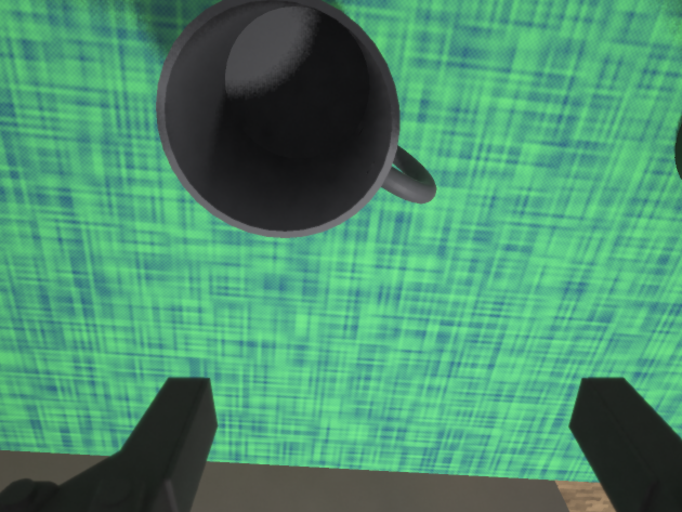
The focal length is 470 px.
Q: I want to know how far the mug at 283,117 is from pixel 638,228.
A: Looks like 24.9cm.
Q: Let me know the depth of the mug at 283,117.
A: The depth is 27.7cm.
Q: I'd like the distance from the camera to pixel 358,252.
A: It's 32.3cm away.
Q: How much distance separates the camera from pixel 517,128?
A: That's 28.7cm.
